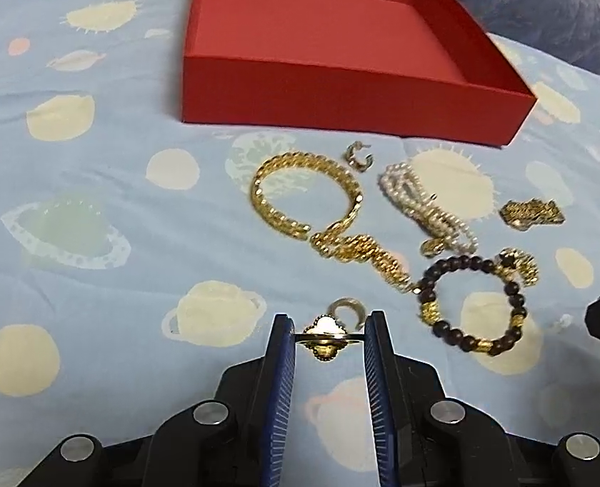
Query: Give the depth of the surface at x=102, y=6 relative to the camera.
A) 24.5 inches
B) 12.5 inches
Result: B
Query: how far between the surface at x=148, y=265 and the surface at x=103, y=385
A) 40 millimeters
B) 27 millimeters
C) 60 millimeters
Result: C
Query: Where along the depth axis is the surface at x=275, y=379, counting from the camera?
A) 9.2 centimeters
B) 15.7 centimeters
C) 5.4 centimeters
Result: A
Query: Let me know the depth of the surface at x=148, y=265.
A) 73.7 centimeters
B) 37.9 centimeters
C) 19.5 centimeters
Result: C
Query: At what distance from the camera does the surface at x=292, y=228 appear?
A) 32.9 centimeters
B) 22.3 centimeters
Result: B
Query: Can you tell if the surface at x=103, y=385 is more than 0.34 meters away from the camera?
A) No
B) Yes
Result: A
